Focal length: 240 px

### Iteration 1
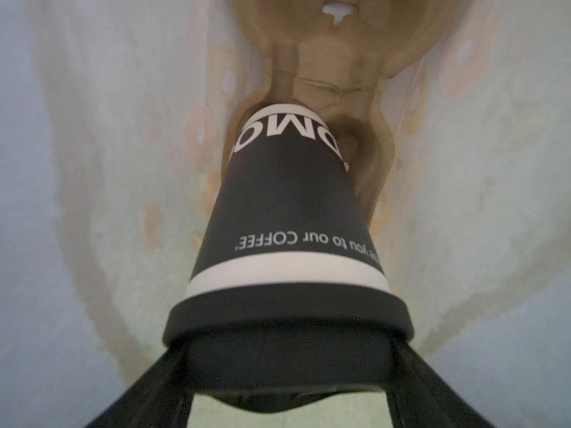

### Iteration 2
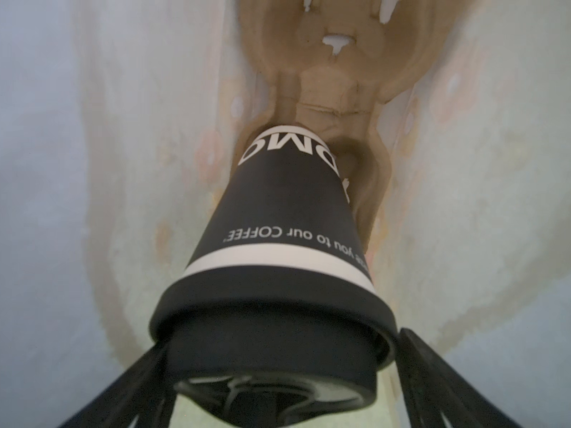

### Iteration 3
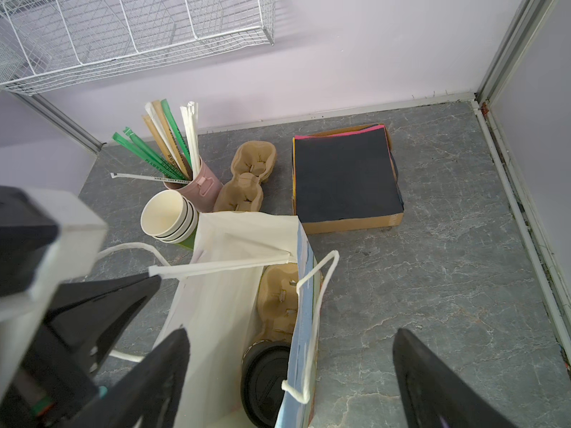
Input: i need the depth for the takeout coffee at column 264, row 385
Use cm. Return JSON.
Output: {"value_cm": 30.0}
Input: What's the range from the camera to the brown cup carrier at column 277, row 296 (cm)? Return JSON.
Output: {"value_cm": 46.2}
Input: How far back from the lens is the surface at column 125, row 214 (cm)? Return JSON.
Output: {"value_cm": 67.4}
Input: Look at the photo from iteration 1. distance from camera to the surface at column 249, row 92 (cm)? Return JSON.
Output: {"value_cm": 17.3}
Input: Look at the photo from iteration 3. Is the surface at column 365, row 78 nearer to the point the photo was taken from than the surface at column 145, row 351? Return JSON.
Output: {"value": false}
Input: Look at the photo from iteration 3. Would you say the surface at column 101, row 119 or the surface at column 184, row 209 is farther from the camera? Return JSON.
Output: {"value": "surface at column 101, row 119"}
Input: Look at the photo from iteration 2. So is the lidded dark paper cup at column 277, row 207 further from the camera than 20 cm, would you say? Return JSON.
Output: {"value": false}
